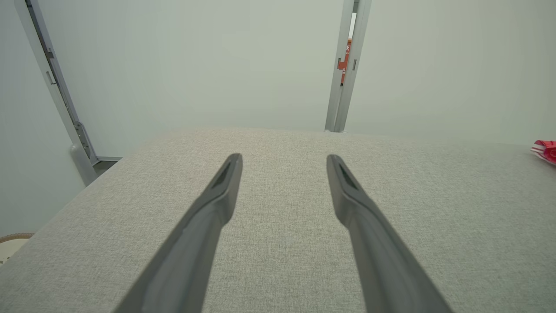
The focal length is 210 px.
shallower of pixel <321, 271> and pixel <354, 201> ... pixel <354, 201>
pixel <362, 251> depth estimate (centimeters) ... 6.6
depth at pixel <120, 260> (centimeters) ... 20.8
pixel <466, 44> z distance from camera (centimeters) ... 67.8
less depth (pixel <83, 242> vs pixel <67, 213>) ... pixel <83, 242>
dist pixel <362, 251> to pixel <466, 44> (centimeters) ... 93.7
